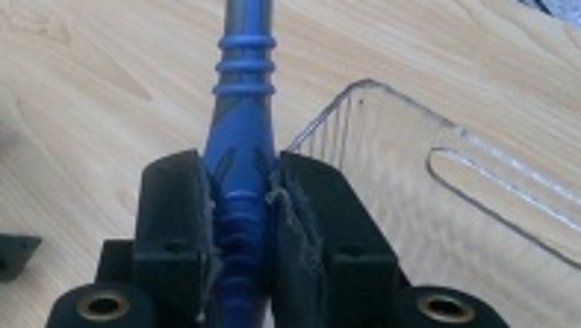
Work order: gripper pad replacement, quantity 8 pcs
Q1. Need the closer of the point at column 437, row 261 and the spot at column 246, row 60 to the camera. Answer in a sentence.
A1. Between the point at column 437, row 261 and the spot at column 246, row 60, the one that comes first in depth is the spot at column 246, row 60.

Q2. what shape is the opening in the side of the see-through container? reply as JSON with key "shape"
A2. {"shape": "elongated slot with rounded ends"}

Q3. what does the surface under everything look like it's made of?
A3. Light wood or wood-effect laminate

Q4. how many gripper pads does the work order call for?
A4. The work order calls for 8 pcs.

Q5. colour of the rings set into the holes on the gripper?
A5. Brass or gold

